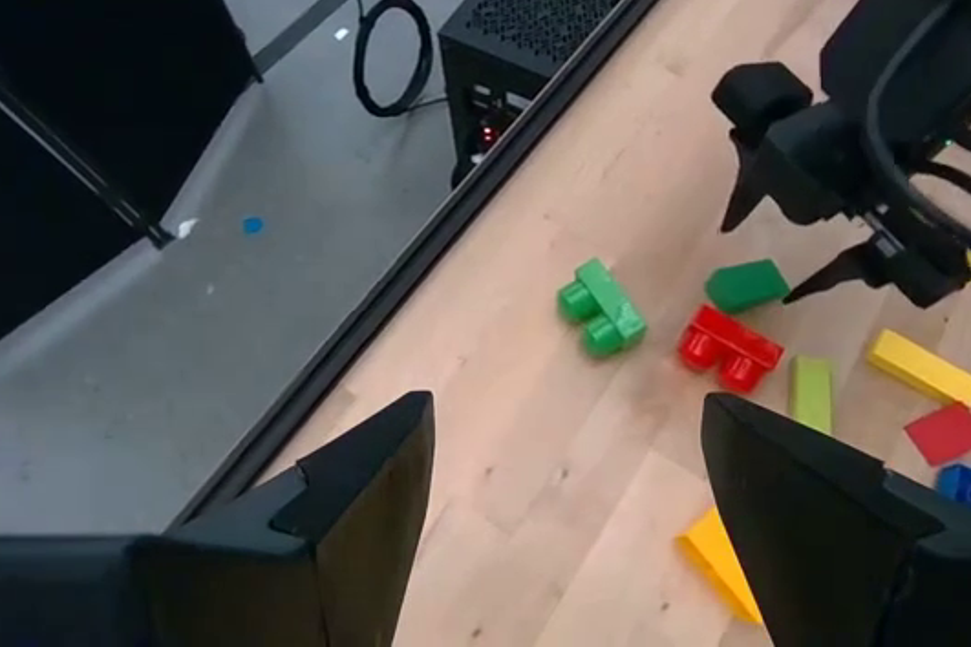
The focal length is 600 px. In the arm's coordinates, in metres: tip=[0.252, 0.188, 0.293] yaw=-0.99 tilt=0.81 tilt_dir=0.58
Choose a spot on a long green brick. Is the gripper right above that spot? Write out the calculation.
Long green brick: at (597, 306)
Going straight down, the gripper lands at: (533, 563)
Offset right in the picture ≈ 0.046 m
Offset up in the picture ≈ 0.171 m
Picture right, in the arm's axes = (cos(yaw), sin(yaw)) = (cos(-0.99), sin(-0.99)) = (0.549, -0.836)
Picture up, in the arm's axes = (-sin(yaw), cos(yaw)) = (0.836, 0.549)
Move = offset right × picture right + offset up × picture up = 0.046 × (0.549, -0.836) + 0.171 × (0.836, 0.549) = (0.168, 0.055) m
Goal = tip + move = (0.252, 0.188) + (0.168, 0.055) = (0.420, 0.243) m
Distance to move = √(0.168² + 0.055²) = 0.177 m
Lined up (within 0.02 m)? 0.177 ≥ 0.02, so no
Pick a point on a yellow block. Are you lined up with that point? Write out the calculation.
Yellow block: at (898, 355)
Going straight down, the gripper lands at: (533, 563)
Offset right in the picture ≈ 0.261 m
Offset up in the picture ≈ 0.137 m
Picture right, in the arm's axes = (cos(yaw), sin(yaw)) = (cos(-0.99), sin(-0.99)) = (0.549, -0.836)
Picture up, in the arm's axes = (-sin(yaw), cos(yaw)) = (0.836, 0.549)
Move = offset right × picture right + offset up × picture up = 0.261 × (0.549, -0.836) + 0.137 × (0.836, 0.549) = (0.258, -0.143) m
Goal = tip + move = (0.252, 0.188) + (0.258, -0.143) = (0.510, 0.045) m
Distance to move = √(0.258² + (-0.143)²) = 0.295 m
Lined up (within 0.02 m)? 0.295 ≥ 0.02, so no
